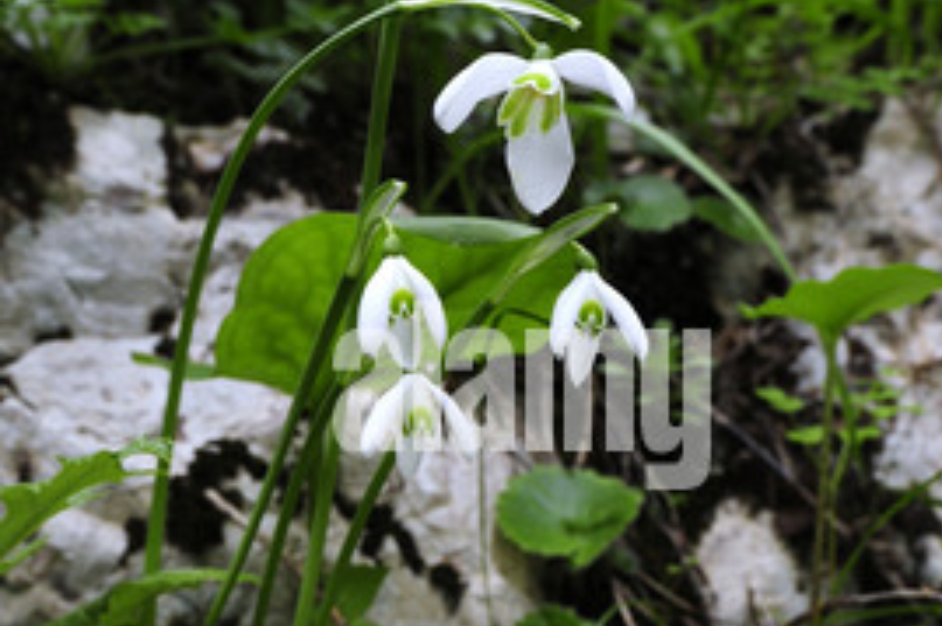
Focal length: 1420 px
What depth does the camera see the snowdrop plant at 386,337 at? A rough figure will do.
20 cm
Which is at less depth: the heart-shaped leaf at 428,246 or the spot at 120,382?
the heart-shaped leaf at 428,246
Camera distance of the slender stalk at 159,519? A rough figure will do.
25 cm
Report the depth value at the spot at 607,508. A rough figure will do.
31 cm
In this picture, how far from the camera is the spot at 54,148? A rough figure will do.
34 cm
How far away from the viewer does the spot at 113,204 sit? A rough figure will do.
34 cm
